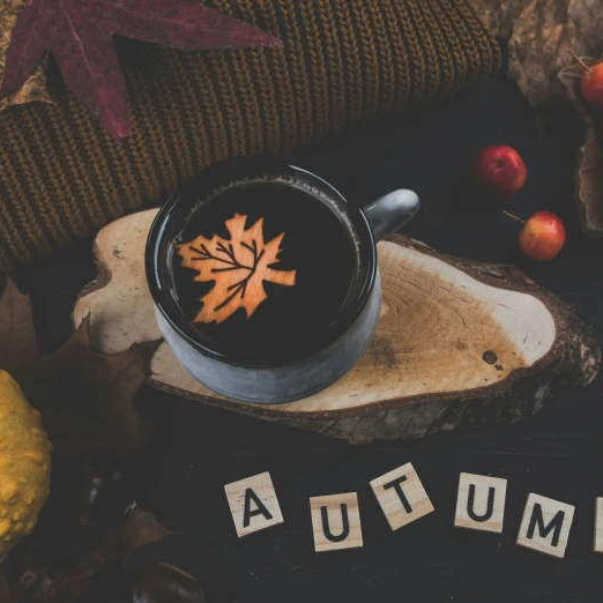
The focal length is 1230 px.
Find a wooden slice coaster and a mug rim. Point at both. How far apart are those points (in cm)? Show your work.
Wooden slice coaster: at (410, 352), depth ≈ 49.0 cm
Mug rim: at (226, 177), depth ≈ 44.8 cm
Gap in the image plane ≈ 9.5 cm
Depth gap = 49.0 - 44.8 = 4.2 cm
Distance = √(gap in the image plane² + depth gap²) = √(9.5² + 4.2²) = 10.4 cm
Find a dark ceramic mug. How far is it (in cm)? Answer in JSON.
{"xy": [282, 366], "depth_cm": 42.9}
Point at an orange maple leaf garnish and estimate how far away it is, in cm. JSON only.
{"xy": [235, 268], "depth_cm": 43.7}
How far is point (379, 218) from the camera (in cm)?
45.1
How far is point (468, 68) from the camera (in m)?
0.531
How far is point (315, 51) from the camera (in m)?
0.505
